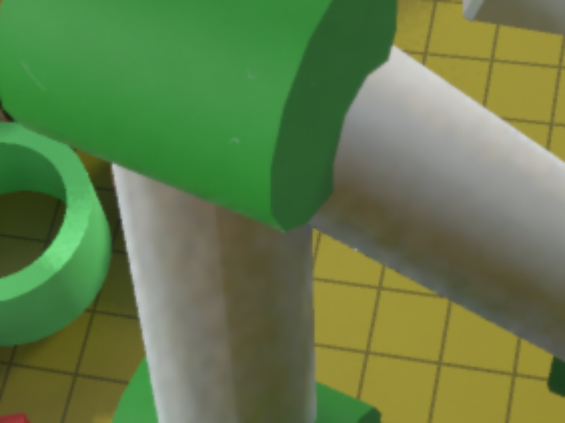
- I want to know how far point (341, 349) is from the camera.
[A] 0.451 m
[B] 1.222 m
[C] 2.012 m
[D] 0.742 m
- D
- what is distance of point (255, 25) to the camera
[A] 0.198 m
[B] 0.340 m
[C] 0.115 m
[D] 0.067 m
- B
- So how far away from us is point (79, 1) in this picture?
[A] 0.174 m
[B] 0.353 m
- B
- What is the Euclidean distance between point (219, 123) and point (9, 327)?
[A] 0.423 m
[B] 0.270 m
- A
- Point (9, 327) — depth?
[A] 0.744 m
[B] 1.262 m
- A
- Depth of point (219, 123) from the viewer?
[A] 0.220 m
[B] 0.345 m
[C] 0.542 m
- B
